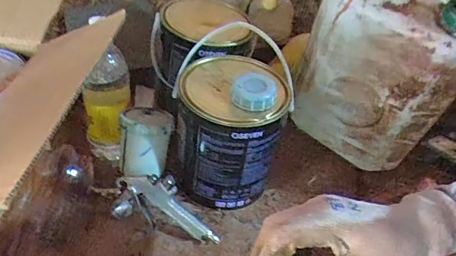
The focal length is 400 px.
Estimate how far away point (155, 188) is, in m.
0.59
